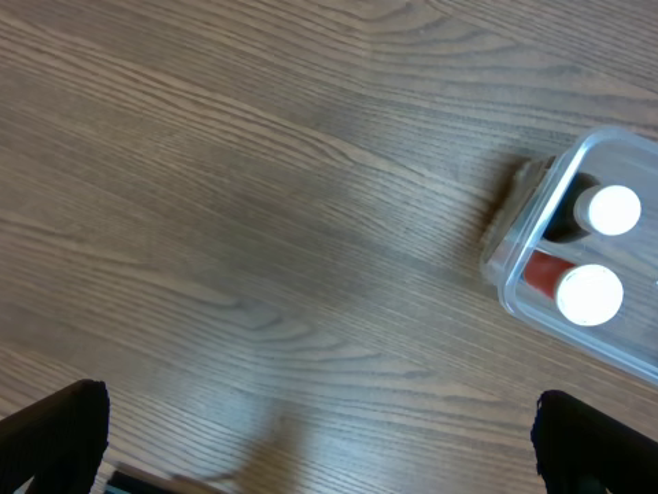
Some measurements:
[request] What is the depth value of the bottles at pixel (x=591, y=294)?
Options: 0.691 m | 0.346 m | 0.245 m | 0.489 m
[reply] 0.245 m
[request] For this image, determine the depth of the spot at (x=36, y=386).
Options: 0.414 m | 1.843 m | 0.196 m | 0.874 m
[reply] 0.414 m
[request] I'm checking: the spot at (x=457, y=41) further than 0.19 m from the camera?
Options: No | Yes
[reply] Yes
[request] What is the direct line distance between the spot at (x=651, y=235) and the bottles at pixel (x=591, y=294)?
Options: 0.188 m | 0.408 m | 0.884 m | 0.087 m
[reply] 0.188 m
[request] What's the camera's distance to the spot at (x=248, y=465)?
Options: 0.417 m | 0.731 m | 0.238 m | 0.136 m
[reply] 0.417 m
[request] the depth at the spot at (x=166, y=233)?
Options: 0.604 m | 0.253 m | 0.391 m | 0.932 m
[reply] 0.391 m
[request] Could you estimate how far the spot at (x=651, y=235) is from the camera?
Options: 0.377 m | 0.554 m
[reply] 0.377 m
